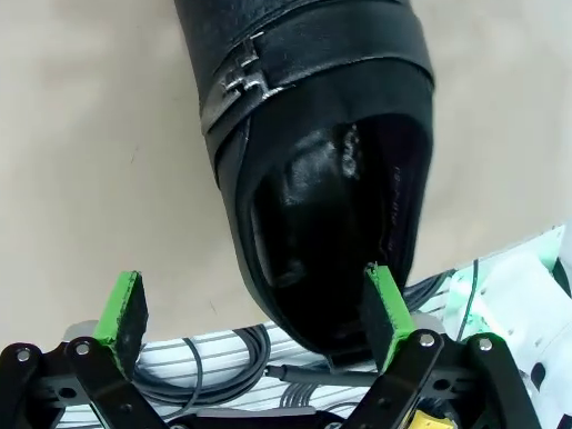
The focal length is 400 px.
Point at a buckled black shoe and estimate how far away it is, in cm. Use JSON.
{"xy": [303, 35], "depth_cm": 11.6}
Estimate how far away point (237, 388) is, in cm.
45.8
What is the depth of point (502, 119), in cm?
22.9
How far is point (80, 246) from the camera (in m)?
0.217
